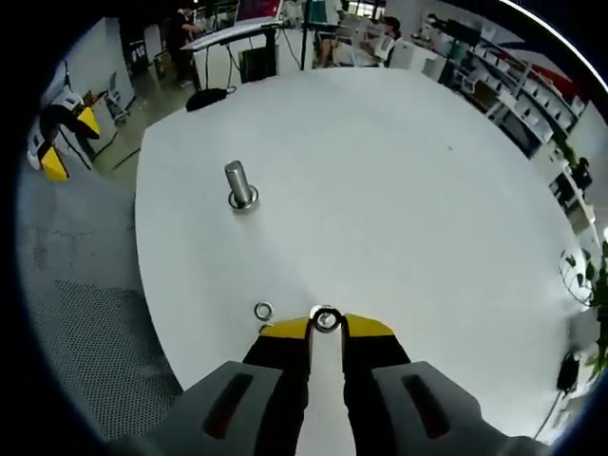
Okay, pixel (x=303, y=134) versus pixel (x=342, y=220): which one's closer to the camera?

pixel (x=342, y=220)

Okay, pixel (x=265, y=266) versus pixel (x=223, y=161): which one's closer to the camera?

pixel (x=265, y=266)

Okay, pixel (x=385, y=132) versus pixel (x=393, y=241): which one's closer to the camera?

pixel (x=393, y=241)

